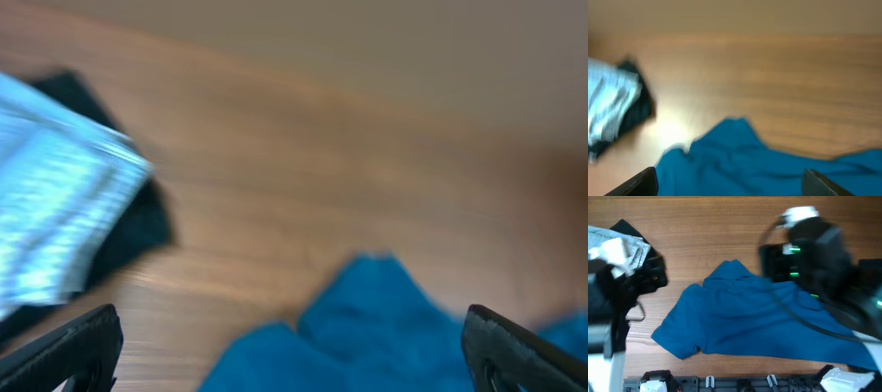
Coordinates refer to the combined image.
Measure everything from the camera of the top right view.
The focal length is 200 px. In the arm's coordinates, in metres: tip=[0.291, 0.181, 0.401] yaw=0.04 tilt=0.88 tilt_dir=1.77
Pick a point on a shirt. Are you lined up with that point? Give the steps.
Shirt: pixel (785, 178)
Going straight down, the gripper lands at: (765, 193)
Offset right in the image ≈ 0.047 m
Offset up in the image ≈ 0.032 m
Image right, in the arm's axes = (cos(yaw), sin(yaw)) = (cos(0.04), sin(0.04)) = (0.999, 0.040)
Image up, in the arm's axes = (-sin(yaw), cos(yaw)) = (-0.040, 0.999)
Move = offset right * image right + offset up * image up = 0.047 * (0.999, 0.040) + 0.032 * (-0.040, 0.999) = (0.046, 0.034) m
New position = tip + move = (0.291, 0.181) + (0.046, 0.034) = (0.337, 0.215) m
Distance to move = sqrt(0.046^2 + 0.034^2) = 0.057 m
Lined up (within 0.02 m)? 0.057 >= 0.02, so no
